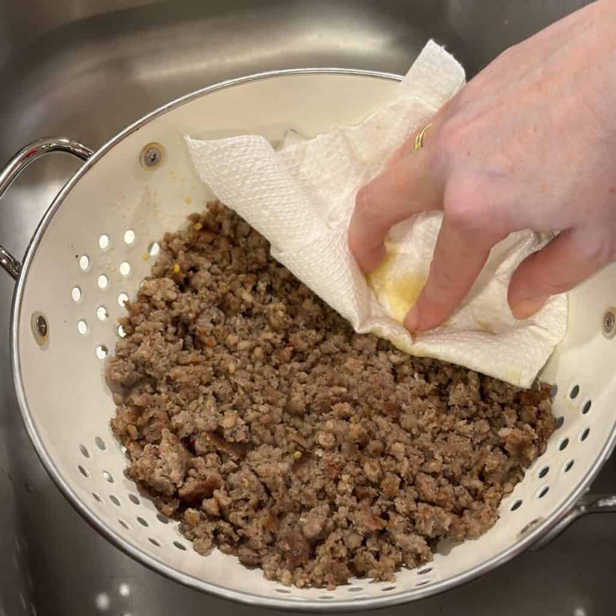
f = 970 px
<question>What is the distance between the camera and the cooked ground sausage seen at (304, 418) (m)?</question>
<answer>0.418</answer>
